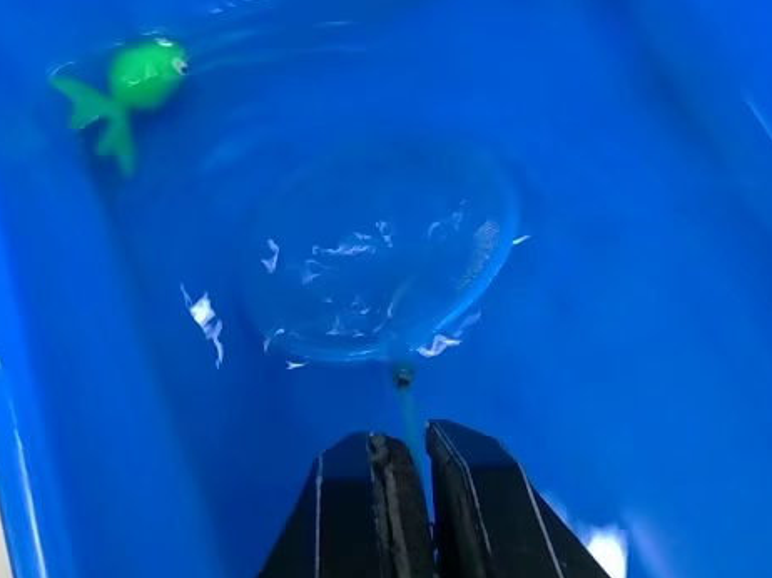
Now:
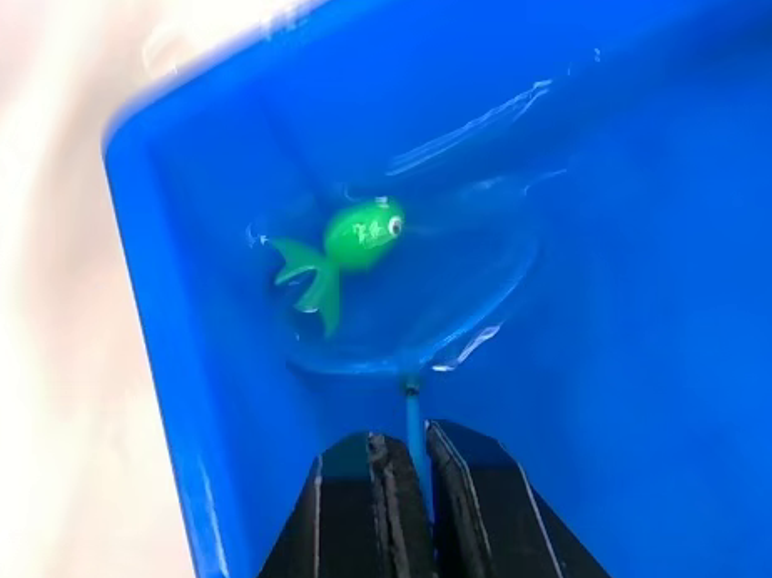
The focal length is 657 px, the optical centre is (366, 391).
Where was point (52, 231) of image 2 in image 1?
out of view
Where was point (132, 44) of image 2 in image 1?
out of view
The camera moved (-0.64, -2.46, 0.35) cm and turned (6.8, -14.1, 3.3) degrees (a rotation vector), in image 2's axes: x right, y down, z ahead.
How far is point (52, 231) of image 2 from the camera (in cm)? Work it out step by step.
Same point in image 1: out of view, so can't triangulate
Estimated depth ≈ 27.9 cm
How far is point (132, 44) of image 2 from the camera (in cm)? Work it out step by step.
Same point in image 1: out of view, so can't triangulate
Estimated depth ≈ 31.4 cm
